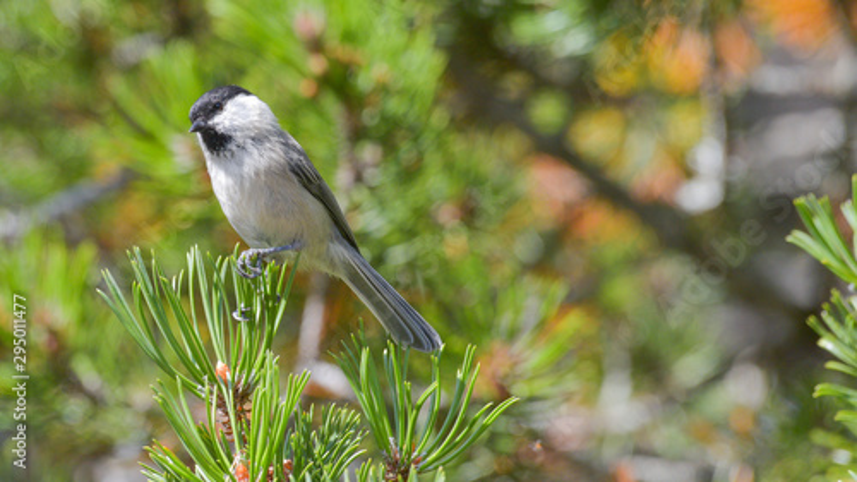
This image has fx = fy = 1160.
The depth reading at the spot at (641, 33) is 43.4 centimeters.
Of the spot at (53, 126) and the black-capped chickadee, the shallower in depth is the black-capped chickadee.
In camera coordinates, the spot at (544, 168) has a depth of 53.3 centimeters.
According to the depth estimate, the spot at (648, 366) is 49.4 centimeters from the camera.
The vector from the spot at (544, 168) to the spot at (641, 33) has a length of 11.2 centimeters.
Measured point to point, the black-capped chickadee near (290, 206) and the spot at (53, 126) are 14.2 centimeters apart.
